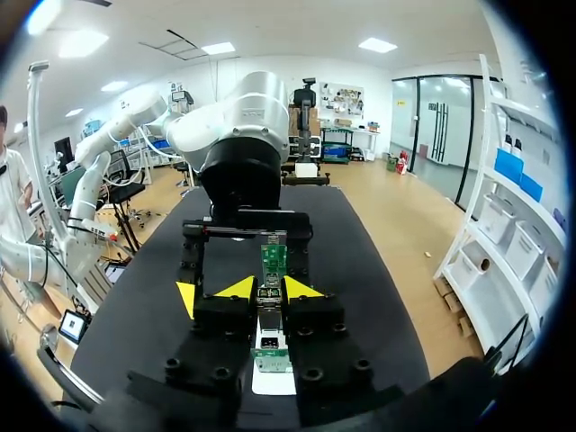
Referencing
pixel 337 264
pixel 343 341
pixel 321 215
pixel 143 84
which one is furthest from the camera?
pixel 143 84

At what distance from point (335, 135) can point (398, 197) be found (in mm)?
2092

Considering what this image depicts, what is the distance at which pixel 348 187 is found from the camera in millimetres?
2667

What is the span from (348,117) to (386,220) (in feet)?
9.51

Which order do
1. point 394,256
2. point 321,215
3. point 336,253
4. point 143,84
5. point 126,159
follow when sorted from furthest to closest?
point 143,84, point 126,159, point 394,256, point 321,215, point 336,253

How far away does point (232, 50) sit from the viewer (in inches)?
108.58

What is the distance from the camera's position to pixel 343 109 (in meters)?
3.62

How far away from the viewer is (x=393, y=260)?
1.36 metres

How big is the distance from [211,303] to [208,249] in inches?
16.87

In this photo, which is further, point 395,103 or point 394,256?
point 395,103

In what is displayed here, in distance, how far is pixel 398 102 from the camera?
335.8 cm

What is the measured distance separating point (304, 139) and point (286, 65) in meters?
2.26

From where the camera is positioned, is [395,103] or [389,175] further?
[395,103]

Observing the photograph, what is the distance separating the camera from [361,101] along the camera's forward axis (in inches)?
138.26

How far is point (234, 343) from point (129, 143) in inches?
155.11

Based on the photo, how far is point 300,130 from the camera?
7.803 ft

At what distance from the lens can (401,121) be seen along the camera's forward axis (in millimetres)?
3462

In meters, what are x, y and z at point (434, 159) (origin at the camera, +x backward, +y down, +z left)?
(-2.785, -1.018, -3.240)

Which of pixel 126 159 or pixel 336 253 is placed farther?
pixel 126 159

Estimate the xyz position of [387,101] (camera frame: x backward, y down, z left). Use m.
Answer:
(-3.480, -2.632, -2.709)

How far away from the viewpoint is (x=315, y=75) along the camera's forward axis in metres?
3.26

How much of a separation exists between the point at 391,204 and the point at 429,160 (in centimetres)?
208.8

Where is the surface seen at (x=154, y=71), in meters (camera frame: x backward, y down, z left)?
(-2.848, -3.220, 2.835)
